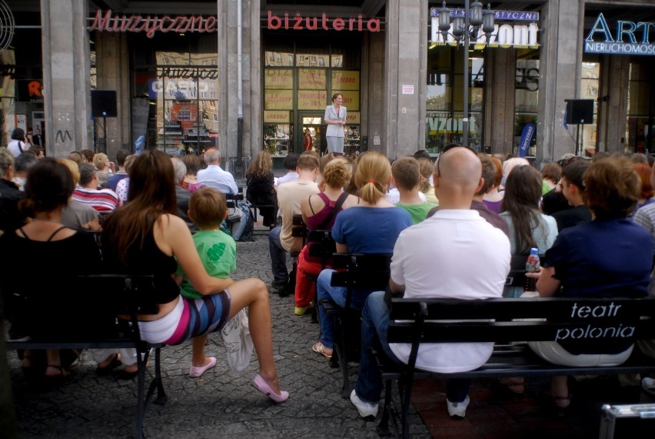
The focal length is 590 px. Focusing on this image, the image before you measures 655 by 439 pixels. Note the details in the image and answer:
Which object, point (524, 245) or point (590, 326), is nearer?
point (590, 326)

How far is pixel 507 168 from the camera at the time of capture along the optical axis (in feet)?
23.8

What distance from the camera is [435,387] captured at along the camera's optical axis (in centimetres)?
450

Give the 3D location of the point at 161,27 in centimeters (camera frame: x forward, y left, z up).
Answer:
(1828, 516, 598)

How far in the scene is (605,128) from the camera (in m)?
25.6

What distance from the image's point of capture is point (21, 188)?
21.7 ft

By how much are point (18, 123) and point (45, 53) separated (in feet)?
21.2

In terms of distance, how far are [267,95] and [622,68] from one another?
15.4 m

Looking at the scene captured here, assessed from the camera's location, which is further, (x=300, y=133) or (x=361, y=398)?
(x=300, y=133)

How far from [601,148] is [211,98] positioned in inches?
666

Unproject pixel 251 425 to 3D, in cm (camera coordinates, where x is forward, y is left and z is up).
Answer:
(383, 49, -134)

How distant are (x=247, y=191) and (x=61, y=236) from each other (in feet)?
22.1

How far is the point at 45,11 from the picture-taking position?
17.9 metres

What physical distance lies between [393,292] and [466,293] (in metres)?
0.47

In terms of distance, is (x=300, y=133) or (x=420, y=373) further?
(x=300, y=133)

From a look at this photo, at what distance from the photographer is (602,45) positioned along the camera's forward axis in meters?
20.1

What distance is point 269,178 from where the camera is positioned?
412 inches

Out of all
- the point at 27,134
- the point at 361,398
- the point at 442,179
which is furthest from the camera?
the point at 27,134

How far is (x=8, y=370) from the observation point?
65.8 inches

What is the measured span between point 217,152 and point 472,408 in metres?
6.87

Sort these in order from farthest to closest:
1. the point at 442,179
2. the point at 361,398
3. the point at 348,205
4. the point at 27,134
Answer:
the point at 27,134, the point at 348,205, the point at 361,398, the point at 442,179

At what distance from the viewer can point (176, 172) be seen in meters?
6.73

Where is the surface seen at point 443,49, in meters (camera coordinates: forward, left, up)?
(23.97, -4.76, 6.93)
